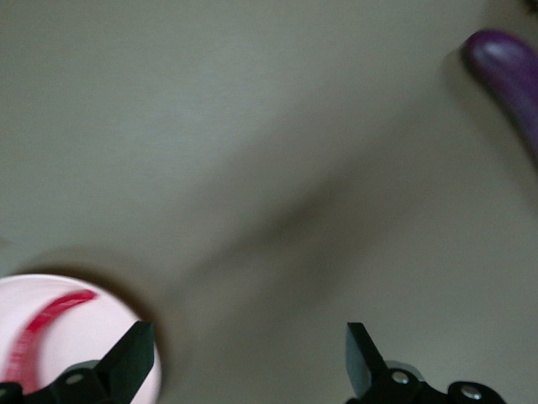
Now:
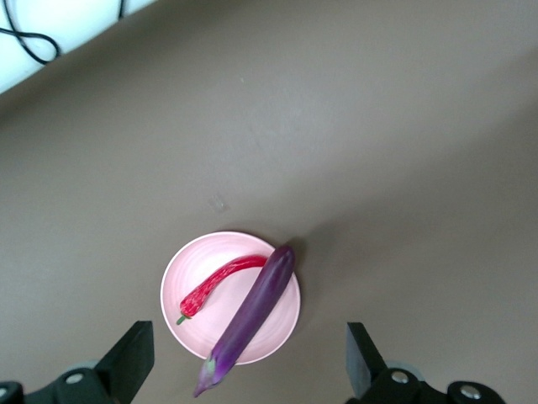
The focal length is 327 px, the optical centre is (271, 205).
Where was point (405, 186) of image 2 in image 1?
[262, 166]
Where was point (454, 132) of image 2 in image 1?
[315, 74]
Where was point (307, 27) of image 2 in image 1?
out of view
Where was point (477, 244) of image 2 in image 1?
[376, 229]
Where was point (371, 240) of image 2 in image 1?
[231, 250]
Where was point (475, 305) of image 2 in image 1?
[388, 310]
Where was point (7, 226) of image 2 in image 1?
out of view
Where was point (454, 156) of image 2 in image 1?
[322, 111]
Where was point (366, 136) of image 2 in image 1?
[187, 101]
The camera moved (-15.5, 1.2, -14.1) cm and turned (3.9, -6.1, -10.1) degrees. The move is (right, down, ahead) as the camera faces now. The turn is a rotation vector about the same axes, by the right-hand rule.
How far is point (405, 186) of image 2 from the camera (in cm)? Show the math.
Same point in image 1: (262, 166)
Lens distortion: small
Corrected for the turn = (262, 166) rotated by (-3.9, 6.1, 10.1) degrees = (302, 190)
Parallax in x = 302 − 405 = -103 px
Pixels from centre = 302 − 271 = 31 px
Depth = (focal length × move right − pixels from centre × move ahead) ÷ parallax = (327 × (-15.5) − 31 × (-14.1)) ÷ (-103) = (-5068.5 − (-437.1)) ÷ (-103) = -4631.4 ÷ (-103) = 45.0 cm
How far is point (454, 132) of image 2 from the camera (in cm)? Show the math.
Same point in image 1: (315, 74)
Lens distortion: small
Corrected for the turn = (315, 74) rotated by (-3.9, 6.1, 10.1) degrees = (370, 109)
Parallax in x = 370 − 454 = -84 px
Pixels from centre = 370 − 271 = 99 px
Depth = (focal length × move right − pixels from centre × move ahead) ÷ parallax = (327 × (-15.5) − 99 × (-14.1)) ÷ (-84) = (-5068.5 − (-1395.9)) ÷ (-84) = -3672.6 ÷ (-84) = 43.7 cm
